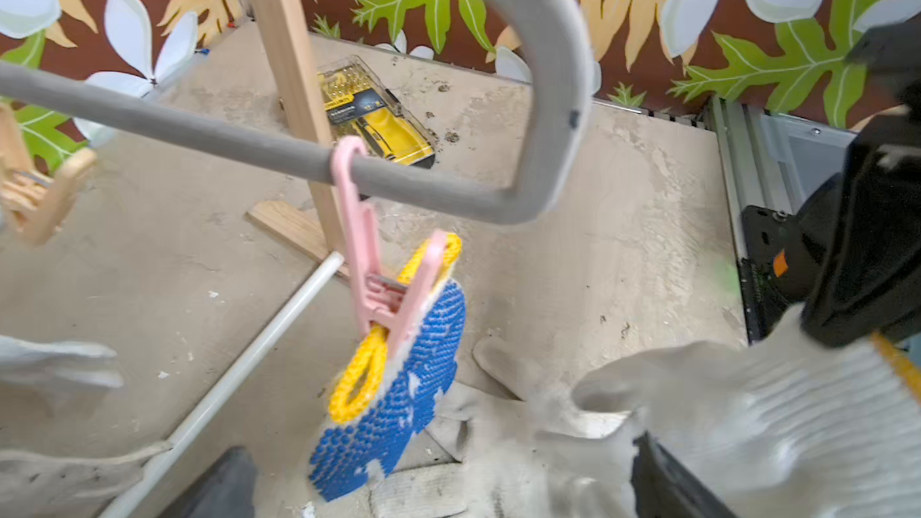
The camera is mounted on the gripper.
(1) In a left-right flipped copy of this picture, which side would the pink clip at (385, 302) be on relative to the orange clip at (36, 198), left or right?
A. right
B. left
Solution: B
(2) Going straight to the pink clip at (385, 302) from the orange clip at (36, 198), does the wrist move toward the image's right or left side?
A. right
B. left
Solution: A
(3) After turning the picture upside down, would the orange clip at (36, 198) end up nearer the bottom edge than the pink clip at (385, 302)?
A. yes
B. no
Solution: A
